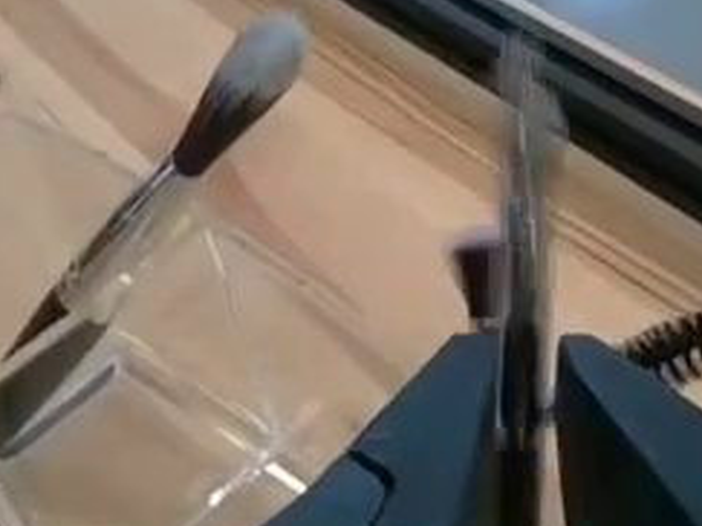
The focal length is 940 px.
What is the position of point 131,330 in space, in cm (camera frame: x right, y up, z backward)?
(-5.7, -1.7, -25.6)

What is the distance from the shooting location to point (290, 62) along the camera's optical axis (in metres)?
0.141

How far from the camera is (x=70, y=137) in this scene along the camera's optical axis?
0.311 meters

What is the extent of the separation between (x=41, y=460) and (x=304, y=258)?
0.271 ft

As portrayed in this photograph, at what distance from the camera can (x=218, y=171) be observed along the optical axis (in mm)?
292

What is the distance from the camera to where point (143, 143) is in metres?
0.305

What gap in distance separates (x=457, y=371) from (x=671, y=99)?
0.199 m

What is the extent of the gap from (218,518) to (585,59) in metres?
0.169

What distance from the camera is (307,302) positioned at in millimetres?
254

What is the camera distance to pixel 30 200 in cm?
29.4

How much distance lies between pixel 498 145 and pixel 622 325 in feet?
0.243

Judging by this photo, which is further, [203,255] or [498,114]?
[498,114]

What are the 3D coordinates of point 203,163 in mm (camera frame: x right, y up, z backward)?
(-22, 16, -149)

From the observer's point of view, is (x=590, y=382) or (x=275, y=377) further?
(x=275, y=377)

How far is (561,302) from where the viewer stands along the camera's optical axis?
243 millimetres

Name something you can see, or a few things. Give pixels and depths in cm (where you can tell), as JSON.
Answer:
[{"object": "spiral-headed brush", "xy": [686, 342], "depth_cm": 22.9}, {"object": "slim brush", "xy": [521, 169]}, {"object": "handle", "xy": [507, 310]}]

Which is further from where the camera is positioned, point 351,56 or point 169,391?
point 351,56

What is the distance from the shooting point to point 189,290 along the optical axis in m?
0.263
